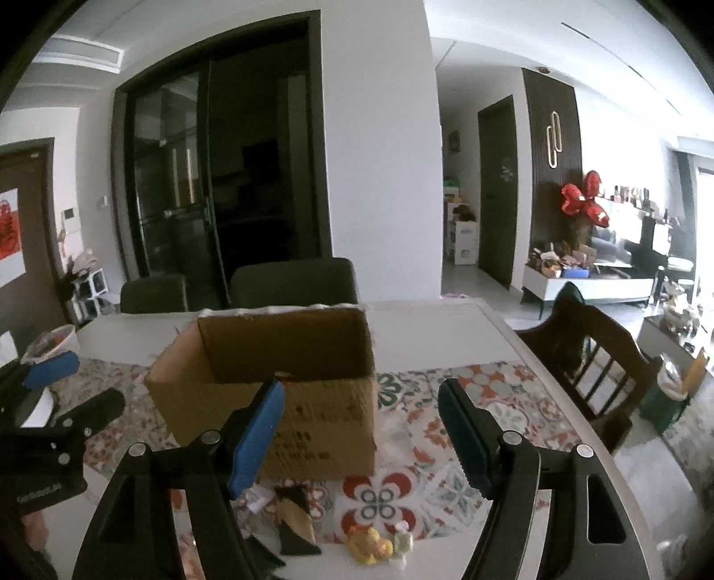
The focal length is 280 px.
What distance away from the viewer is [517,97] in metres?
1.693

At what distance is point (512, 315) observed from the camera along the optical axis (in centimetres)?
215.9

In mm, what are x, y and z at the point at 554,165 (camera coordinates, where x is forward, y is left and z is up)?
(1768, -1725, 1265)

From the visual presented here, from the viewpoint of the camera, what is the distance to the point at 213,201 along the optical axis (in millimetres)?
1412

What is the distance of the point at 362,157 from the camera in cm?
122.9

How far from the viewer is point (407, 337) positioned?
55.1cm

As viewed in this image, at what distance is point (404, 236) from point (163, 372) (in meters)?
1.321

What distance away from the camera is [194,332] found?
31.9 centimetres

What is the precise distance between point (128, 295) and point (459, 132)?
4.142m

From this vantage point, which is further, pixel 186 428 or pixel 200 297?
pixel 200 297

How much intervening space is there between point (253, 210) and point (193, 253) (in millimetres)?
499

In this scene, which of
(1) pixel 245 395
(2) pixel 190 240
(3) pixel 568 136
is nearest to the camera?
(1) pixel 245 395

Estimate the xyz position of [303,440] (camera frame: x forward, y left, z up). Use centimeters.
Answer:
(23.1, 5.4, -12.3)

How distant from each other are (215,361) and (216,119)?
161.4 cm

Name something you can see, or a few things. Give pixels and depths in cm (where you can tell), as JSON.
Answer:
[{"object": "yellow snack", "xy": [368, 544]}, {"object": "dark triangular packet", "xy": [295, 518], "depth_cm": 21.0}, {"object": "wooden chair", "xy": [589, 362], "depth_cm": 45.1}]

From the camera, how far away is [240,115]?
122.4 centimetres

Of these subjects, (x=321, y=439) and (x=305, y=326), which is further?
(x=305, y=326)

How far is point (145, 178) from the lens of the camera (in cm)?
128.8
